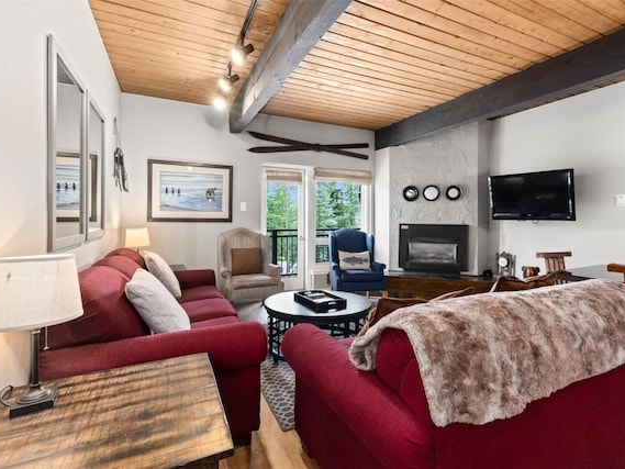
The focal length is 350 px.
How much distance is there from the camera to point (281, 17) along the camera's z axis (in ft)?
8.01

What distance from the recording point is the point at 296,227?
5.27 meters

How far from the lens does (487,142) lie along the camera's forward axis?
194 inches

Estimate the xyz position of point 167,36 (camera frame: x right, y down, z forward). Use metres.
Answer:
(-1.15, -1.57, 2.77)

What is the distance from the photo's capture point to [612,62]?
264 cm

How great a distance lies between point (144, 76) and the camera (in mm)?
3594

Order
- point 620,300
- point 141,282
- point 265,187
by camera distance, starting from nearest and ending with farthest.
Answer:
point 620,300, point 141,282, point 265,187

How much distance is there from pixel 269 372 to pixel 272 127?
3.46 meters

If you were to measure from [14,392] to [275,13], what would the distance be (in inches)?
99.1

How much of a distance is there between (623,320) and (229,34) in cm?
298

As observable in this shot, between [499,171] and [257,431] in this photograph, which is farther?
[499,171]

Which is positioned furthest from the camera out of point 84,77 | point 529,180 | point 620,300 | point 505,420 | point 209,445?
point 529,180

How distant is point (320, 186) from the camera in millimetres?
5315

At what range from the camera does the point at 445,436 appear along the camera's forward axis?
93 centimetres

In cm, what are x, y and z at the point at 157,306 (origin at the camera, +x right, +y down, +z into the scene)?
(-78, 36, 175)

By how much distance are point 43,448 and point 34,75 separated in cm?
135

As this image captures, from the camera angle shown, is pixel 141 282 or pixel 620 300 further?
pixel 141 282

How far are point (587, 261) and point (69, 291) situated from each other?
4.80m

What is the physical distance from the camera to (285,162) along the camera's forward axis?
196 inches

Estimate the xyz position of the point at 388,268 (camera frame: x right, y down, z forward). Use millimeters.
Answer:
(1166, 522, 5285)

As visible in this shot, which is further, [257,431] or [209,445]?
[257,431]

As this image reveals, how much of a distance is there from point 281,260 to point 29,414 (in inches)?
170

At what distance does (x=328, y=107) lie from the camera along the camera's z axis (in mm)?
4457
